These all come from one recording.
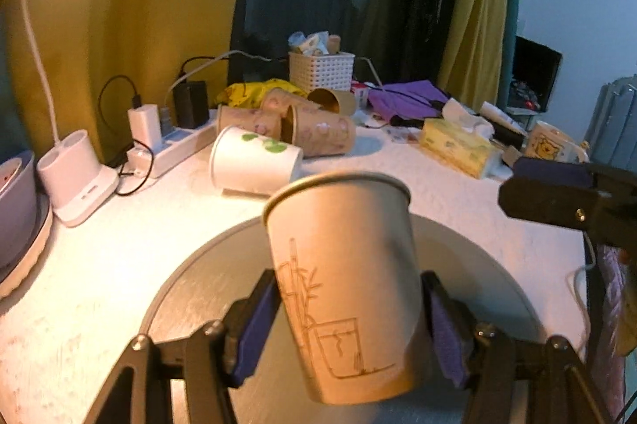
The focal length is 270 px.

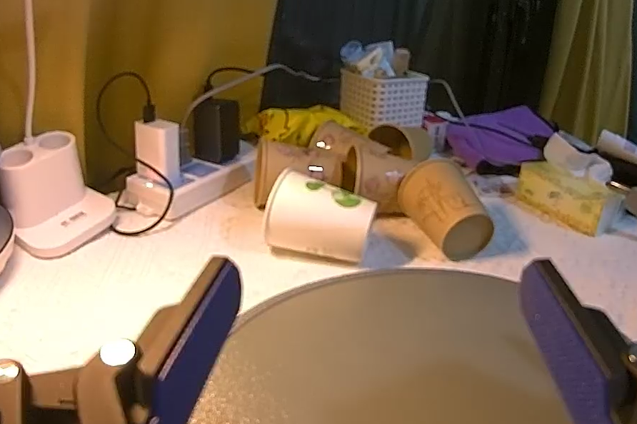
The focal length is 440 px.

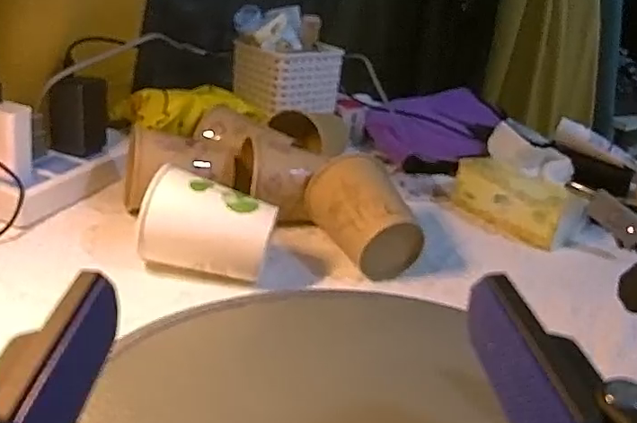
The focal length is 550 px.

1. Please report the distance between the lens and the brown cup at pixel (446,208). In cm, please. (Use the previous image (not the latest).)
It's 37 cm away.
